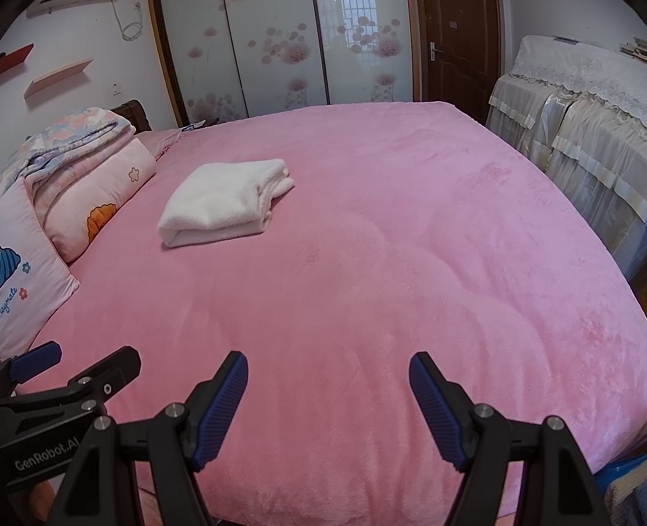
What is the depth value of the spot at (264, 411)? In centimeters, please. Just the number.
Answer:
22.5
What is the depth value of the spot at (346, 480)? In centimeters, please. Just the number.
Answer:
16.5
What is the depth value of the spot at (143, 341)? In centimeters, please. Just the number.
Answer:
31.2
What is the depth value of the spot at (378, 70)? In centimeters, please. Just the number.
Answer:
176.6
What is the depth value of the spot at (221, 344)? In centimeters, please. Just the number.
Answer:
29.0
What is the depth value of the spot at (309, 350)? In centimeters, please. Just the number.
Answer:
27.0
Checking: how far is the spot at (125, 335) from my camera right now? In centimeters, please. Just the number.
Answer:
32.6
